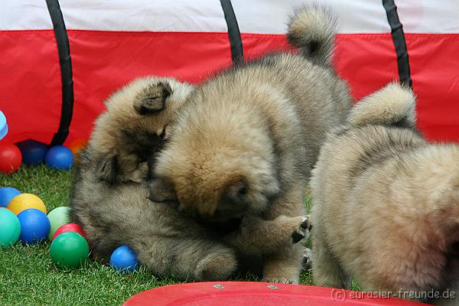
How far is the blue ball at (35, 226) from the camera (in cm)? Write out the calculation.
Edges: (33, 208), (33, 243)
Real size ≈ 20.2 cm
Size in pixels = 243 - 208 = 35 px
Focal length ≈ 710 px
Distance = focal length · real size / size in pixels = 710 · 20.2 / 35 = 409.8 cm
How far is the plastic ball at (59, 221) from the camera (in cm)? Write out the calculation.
Edges: (51, 210), (51, 239)
Real size ≈ 17.2 cm
Size in pixels = 239 - 210 = 29 px
Distance = focal length · real size / size in pixels = 710 · 17.2 / 29 = 421.1 cm
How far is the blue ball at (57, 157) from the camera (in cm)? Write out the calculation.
Edges: (44, 157), (73, 157)
Real size ≈ 22.7 cm
Size in pixels = 73 - 44 = 29 px
Distance = focal length · real size / size in pixels = 710 · 22.7 / 29 = 555.8 cm
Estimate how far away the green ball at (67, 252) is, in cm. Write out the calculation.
Edges: (49, 249), (89, 249)
Real size ≈ 20.5 cm
Size in pixels = 89 - 49 = 40 px
Distance = focal length · real size / size in pixels = 710 · 20.5 / 40 = 363.9 cm
